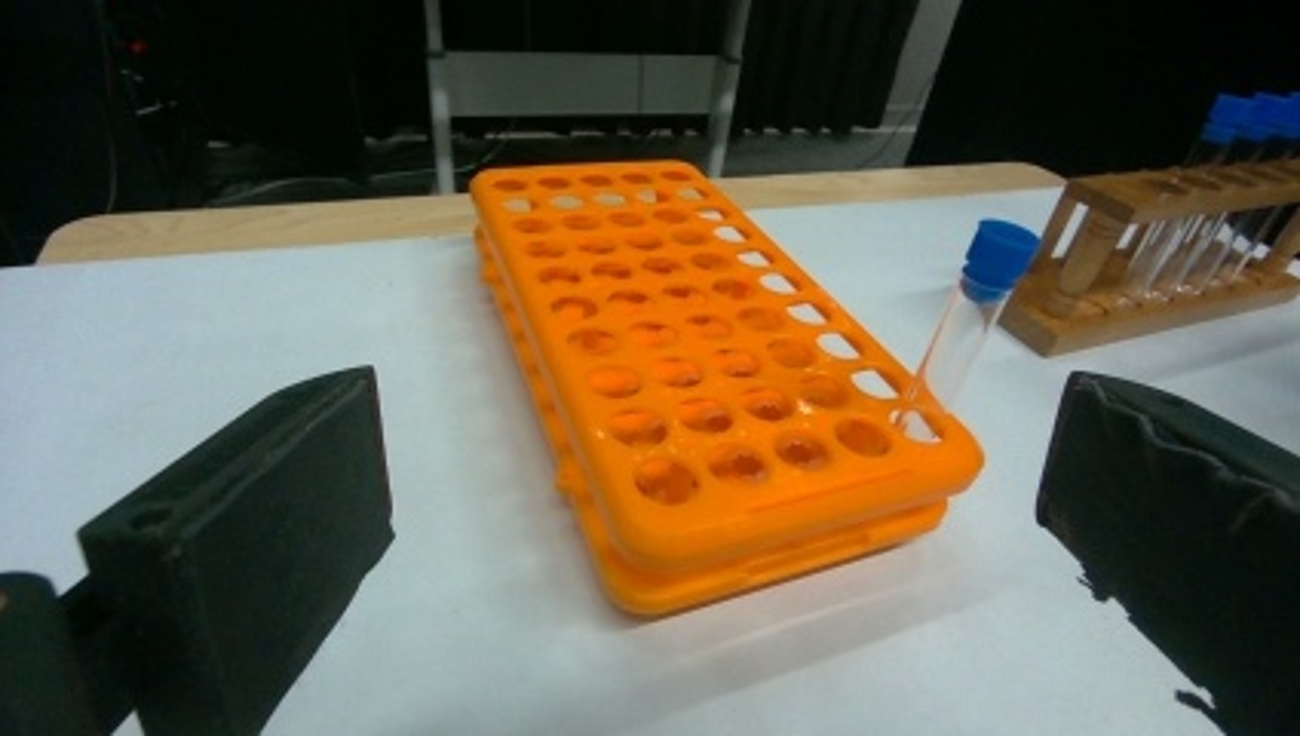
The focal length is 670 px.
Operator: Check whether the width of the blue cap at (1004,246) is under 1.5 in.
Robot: yes
